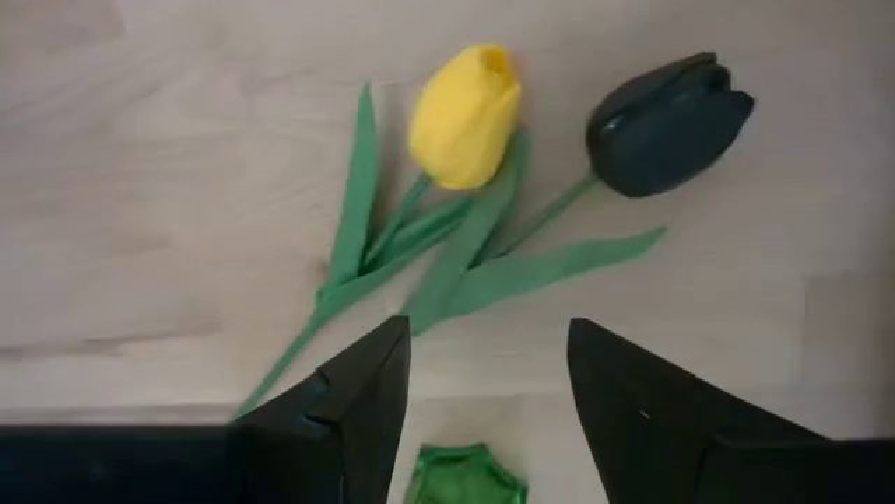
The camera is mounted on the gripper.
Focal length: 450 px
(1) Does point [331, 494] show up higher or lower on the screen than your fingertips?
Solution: Lower.
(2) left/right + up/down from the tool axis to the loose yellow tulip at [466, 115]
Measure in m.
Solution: 0.006 m to the left; 0.047 m up.
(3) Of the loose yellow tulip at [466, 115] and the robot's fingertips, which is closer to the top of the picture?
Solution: The loose yellow tulip at [466, 115].
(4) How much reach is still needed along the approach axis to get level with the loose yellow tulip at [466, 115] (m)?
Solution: Roughly 0.047 m.
